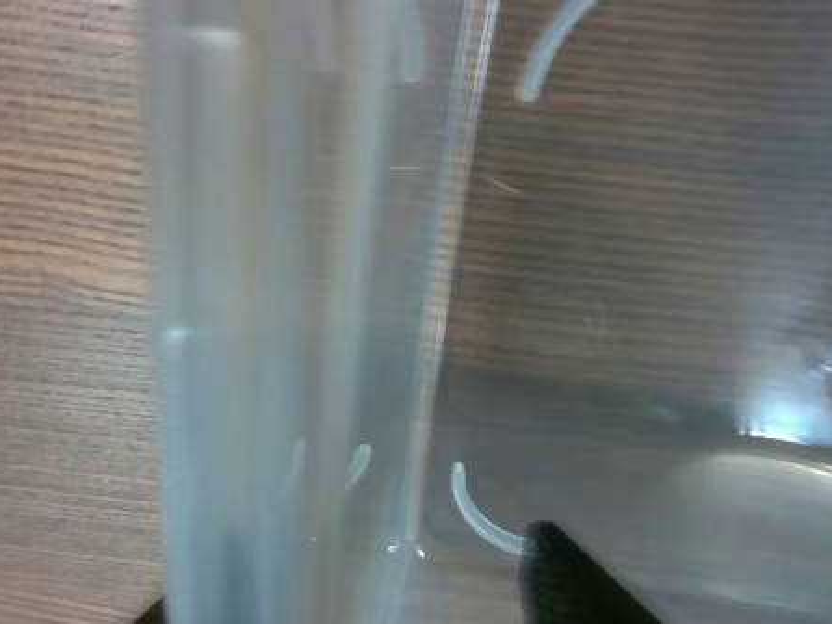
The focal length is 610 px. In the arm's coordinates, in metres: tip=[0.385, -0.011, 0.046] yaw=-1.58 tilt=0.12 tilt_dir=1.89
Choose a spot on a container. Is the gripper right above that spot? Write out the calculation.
Container: pixel (576, 240)
Spot straight below the gripper: (429, 363)
Offset right in the image ≈ 0.030 m
Offset up in the image ≈ 0.032 m
Image right, in the arm's axes = (cos(yaw), sin(yaw)) = (cos(-1.58), sin(-1.58)) = (-0.009, -1.000)
Image up, in the arm's axes = (-sin(yaw), cos(yaw)) = (1.000, -0.009)
Move = offset right · image right + offset up · image up = 0.030 · (-0.009, -1.000) + 0.032 · (1.000, -0.009) = (0.032, -0.030) m
Goal = tip + move = (0.385, -0.011) + (0.032, -0.030) = (0.417, -0.041) m
Length of the move = √(0.032² + (-0.030)²) = 0.044 m
Lined up (within 0.02 m)? 0.044 ≥ 0.02, so no
